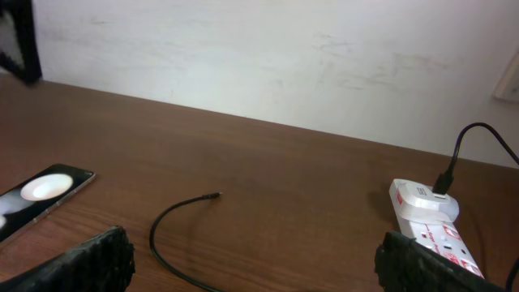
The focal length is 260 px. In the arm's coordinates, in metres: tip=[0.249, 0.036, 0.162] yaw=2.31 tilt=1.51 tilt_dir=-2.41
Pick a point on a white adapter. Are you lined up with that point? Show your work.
White adapter: at (426, 209)
Spot straight below the gripper: below the image
Error right in the image ≈ 0.222 m
Error up in the image ≈ 0.184 m
Image right, in the arm's axes = (cos(yaw), sin(yaw)) = (cos(2.31), sin(2.31)) = (-0.674, 0.739)
Image up, in the arm's axes = (-sin(yaw), cos(yaw)) = (-0.739, -0.674)
Move = error right × image right + error up × image up = 0.222 × (-0.674, 0.739) + 0.184 × (-0.739, -0.674) = (-0.286, 0.040) m
New position = tip + move = (0.249, 0.036) + (-0.286, 0.040) = (-0.037, 0.076) m
Distance to move = √((-0.286)² + 0.040²) = 0.289 m
Lined up (within 0.02 m)? 0.289 ≥ 0.02, so no
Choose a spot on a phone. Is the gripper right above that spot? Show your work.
Phone: at (27, 202)
Spot straight below the gripper: below the image
Error right in the image ≈ -0.272 m
Error up in the image ≈ 0.181 m
Image right, in the arm's axes = (cos(yaw), sin(yaw)) = (cos(2.31), sin(2.31)) = (-0.674, 0.739)
Image up, in the arm's axes = (-sin(yaw), cos(yaw)) = (-0.739, -0.674)
Move = error right × image right + error up × image up = -0.272 × (-0.674, 0.739) + 0.181 × (-0.739, -0.674) = (0.050, -0.323) m
New position = tip + move = (0.249, 0.036) + (0.050, -0.323) = (0.299, -0.287) m
Distance to move = √(0.050² + (-0.323)²) = 0.327 m
Lined up (within 0.02 m)? 0.327 ≥ 0.02, so no
